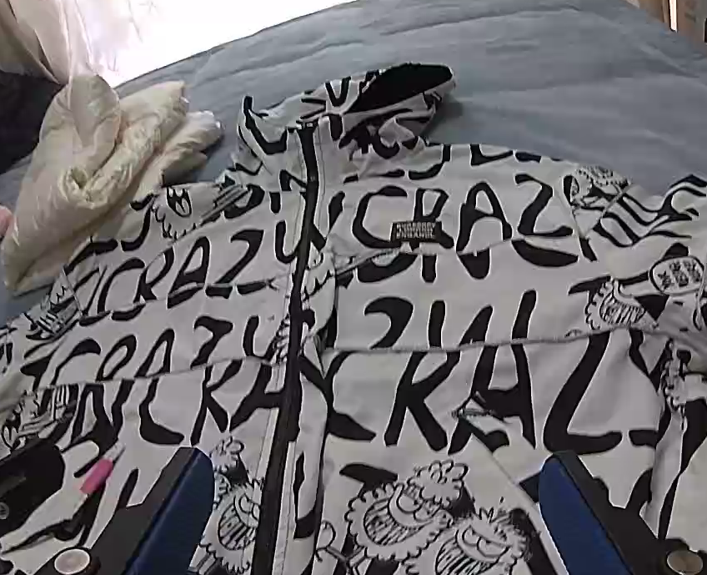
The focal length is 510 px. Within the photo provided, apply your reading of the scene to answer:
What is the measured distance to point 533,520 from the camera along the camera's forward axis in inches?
10.41

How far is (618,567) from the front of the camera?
2.75 inches

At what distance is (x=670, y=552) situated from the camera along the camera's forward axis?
6.8 centimetres

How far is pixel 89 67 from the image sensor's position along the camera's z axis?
6.018 ft

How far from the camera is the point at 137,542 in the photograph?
0.07m

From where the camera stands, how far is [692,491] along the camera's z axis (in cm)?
24.1
